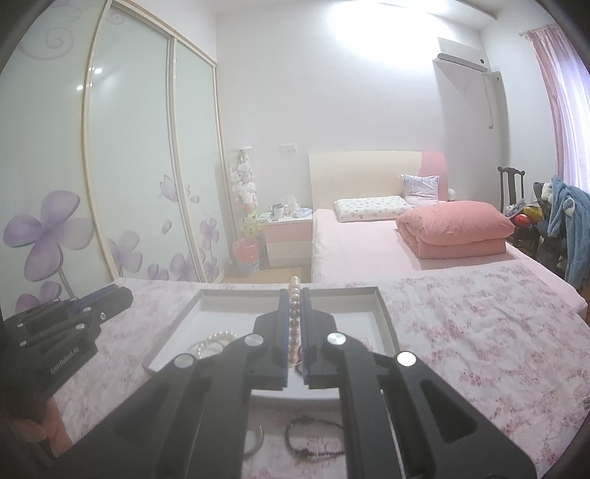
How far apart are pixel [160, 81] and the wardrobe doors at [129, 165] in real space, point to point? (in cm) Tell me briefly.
Somewhere around 74 centimetres.
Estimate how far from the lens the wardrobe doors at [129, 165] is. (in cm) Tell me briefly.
98 centimetres or so.
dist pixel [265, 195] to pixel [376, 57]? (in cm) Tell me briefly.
~201 centimetres
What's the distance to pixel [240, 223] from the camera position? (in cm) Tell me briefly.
About 233 centimetres from the camera.
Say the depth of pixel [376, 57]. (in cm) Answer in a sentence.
That's 172 centimetres.
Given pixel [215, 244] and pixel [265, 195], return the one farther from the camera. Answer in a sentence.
I'd go with pixel [265, 195].
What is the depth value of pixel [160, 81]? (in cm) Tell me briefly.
About 111 centimetres.
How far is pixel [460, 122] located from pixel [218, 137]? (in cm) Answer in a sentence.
It comes to 273 centimetres.
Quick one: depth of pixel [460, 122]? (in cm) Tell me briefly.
Looks like 182 centimetres.
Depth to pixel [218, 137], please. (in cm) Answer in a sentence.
The camera is 211 centimetres from pixel [218, 137].
